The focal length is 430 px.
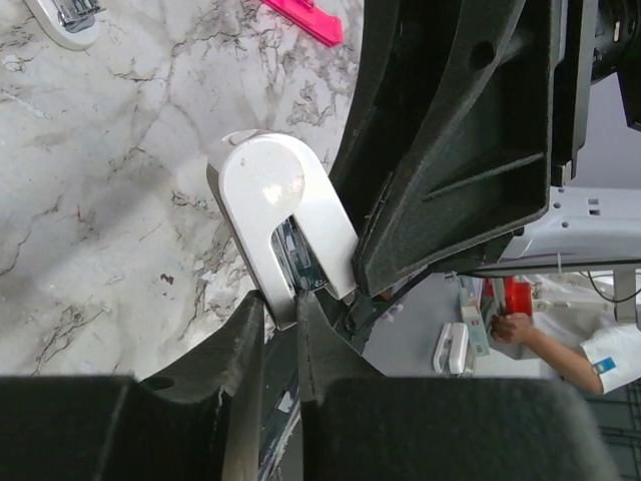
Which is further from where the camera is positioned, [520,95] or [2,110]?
[2,110]

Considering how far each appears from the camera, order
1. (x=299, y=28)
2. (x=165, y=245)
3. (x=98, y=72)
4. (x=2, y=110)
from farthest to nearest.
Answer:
(x=299, y=28), (x=165, y=245), (x=98, y=72), (x=2, y=110)

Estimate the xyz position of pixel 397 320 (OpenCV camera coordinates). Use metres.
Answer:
(0.096, 0.101, 0.553)

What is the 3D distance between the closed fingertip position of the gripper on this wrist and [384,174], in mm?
64

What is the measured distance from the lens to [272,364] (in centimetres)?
31.8

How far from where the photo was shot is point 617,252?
38.4 centimetres

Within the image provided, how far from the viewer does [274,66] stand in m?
0.36

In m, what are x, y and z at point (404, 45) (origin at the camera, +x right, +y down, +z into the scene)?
(0.031, -0.073, 0.164)

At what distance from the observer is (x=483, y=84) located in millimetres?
135

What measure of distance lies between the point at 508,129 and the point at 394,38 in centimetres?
5.3

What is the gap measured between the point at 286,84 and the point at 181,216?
176mm

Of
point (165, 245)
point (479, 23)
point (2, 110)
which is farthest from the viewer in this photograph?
point (165, 245)

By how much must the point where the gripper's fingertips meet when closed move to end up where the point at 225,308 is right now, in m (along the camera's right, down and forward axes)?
(-0.048, 0.023, 0.130)

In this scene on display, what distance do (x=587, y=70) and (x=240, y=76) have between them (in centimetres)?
22.9

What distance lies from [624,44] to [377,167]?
4.70 inches

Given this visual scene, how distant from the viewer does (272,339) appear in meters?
0.32

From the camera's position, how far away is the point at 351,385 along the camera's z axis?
0.04 meters

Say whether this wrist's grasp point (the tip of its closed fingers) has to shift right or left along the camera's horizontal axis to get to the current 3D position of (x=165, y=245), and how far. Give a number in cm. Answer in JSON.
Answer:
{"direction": "left", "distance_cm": 7.3}

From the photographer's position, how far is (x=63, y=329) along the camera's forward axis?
0.18 metres

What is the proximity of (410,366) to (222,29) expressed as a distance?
467 mm

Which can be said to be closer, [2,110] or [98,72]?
[2,110]

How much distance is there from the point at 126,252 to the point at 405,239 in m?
0.14

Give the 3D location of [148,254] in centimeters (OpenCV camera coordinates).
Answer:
(-9.2, 0.7, 22.8)

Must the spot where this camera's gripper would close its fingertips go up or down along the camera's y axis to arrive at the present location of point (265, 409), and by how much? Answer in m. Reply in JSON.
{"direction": "down", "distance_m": 0.101}

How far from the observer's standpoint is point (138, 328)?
0.22 meters

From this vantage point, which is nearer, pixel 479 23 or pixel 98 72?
pixel 479 23

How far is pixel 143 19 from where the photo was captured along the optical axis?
0.785 feet
